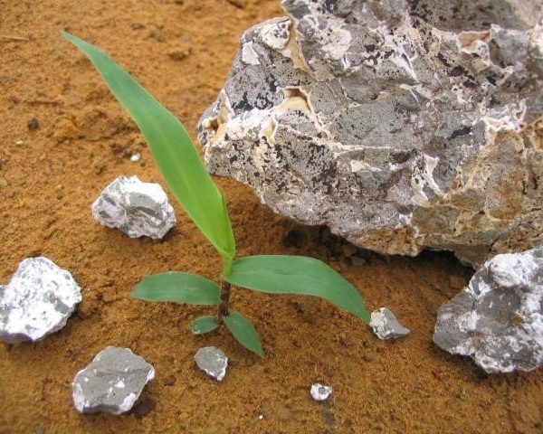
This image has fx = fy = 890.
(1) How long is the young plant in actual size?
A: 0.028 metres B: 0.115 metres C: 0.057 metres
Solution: B
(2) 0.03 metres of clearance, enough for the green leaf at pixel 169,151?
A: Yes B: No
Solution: A
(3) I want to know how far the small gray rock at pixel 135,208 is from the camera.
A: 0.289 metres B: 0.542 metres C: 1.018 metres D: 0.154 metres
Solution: A
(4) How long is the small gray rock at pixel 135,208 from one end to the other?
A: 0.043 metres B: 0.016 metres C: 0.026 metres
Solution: C
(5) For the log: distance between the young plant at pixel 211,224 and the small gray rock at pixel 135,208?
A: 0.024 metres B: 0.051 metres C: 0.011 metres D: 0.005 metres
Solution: B
